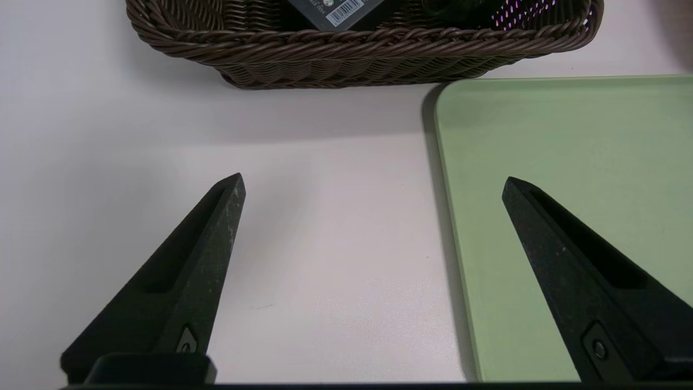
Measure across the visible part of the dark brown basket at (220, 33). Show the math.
True size ≈ 27.0 cm
Edge pixels: (149, 44), (585, 44)
Apparent size = 585 - 149 = 436 px
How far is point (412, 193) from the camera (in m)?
0.289
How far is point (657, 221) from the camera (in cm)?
30.6
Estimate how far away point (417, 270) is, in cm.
27.2
